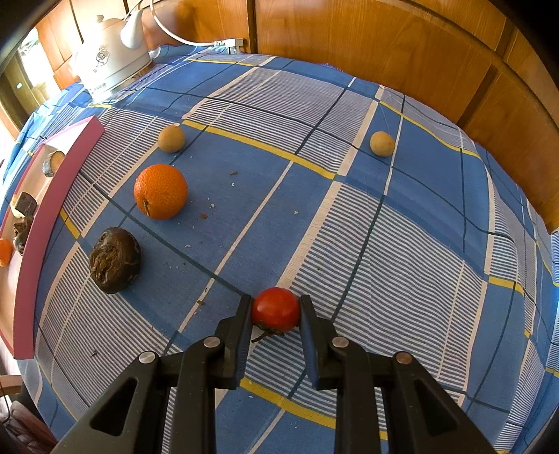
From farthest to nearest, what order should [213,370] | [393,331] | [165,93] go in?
[165,93] > [393,331] > [213,370]

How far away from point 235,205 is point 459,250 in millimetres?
193

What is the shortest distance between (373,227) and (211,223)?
115 mm

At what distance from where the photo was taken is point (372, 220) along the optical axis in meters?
0.145

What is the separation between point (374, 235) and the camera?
141 mm

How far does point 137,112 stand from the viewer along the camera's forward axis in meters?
0.197

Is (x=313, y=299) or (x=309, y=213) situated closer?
(x=313, y=299)

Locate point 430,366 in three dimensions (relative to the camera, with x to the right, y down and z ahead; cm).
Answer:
(11.1, 8.8, 10.5)

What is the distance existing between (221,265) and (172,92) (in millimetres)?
251

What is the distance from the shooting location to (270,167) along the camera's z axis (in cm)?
16.2

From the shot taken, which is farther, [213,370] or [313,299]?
[313,299]

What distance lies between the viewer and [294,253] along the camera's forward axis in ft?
0.449

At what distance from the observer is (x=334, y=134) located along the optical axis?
0.583 ft

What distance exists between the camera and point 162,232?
0.142m

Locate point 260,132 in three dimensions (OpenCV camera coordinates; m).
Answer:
(-0.013, -0.101, 0.177)

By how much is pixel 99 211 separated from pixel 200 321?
5.61 inches

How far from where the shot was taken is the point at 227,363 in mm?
70

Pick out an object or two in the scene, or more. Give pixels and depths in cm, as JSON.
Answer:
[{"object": "blue checked cloth", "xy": [384, 244], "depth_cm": 13.8}]
